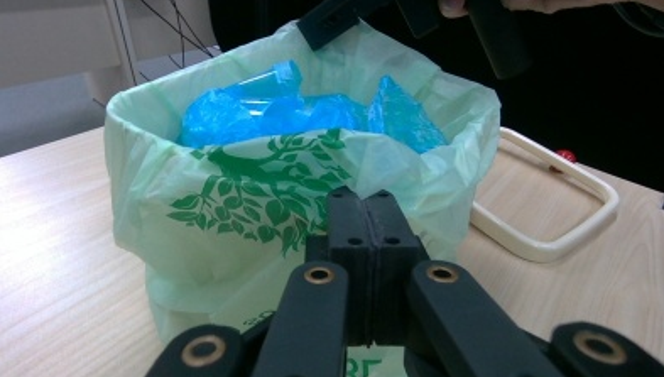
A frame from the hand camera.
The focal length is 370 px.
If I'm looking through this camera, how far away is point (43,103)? 74.2in
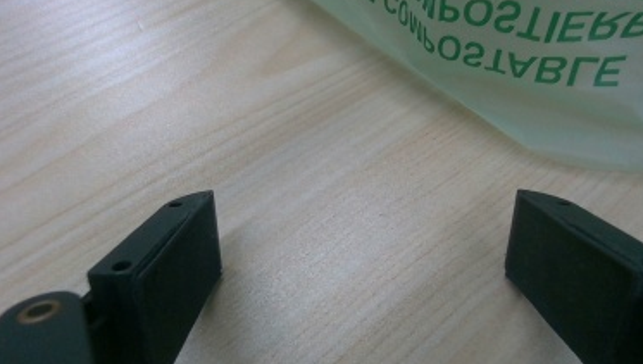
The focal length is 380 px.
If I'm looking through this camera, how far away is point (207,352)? 3.7in
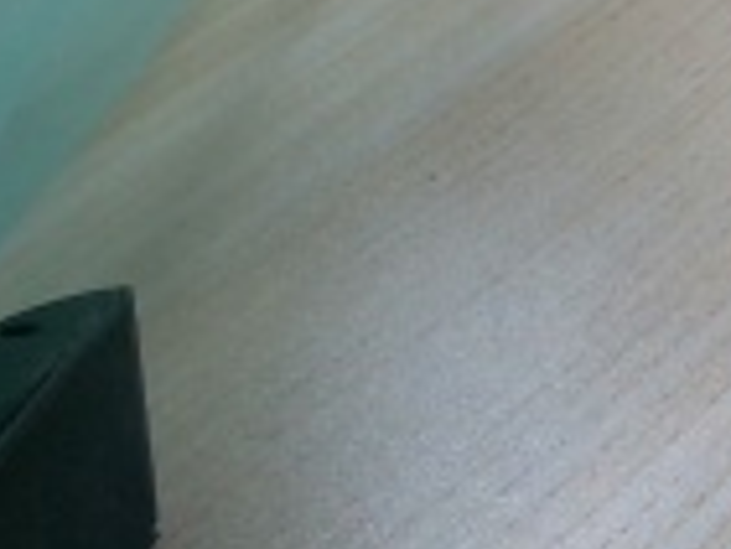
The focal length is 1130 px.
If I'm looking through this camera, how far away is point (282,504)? 4.2in
